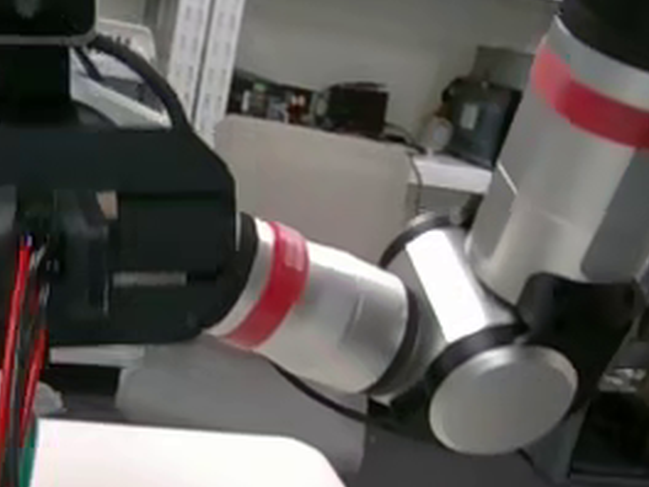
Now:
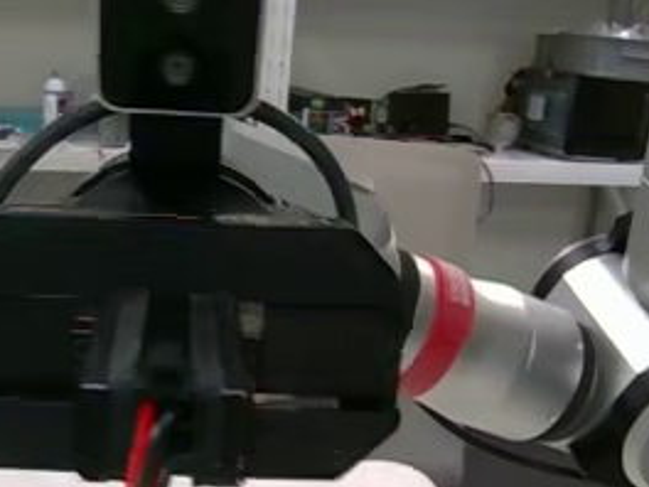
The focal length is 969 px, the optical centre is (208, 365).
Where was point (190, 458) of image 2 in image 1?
moved
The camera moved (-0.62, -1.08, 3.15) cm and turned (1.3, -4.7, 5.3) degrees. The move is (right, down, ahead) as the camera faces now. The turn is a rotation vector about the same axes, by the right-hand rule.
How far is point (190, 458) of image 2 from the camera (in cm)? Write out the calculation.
Same point in image 1: it moved, so can't triangulate
Estimated depth ≈ 17.2 cm
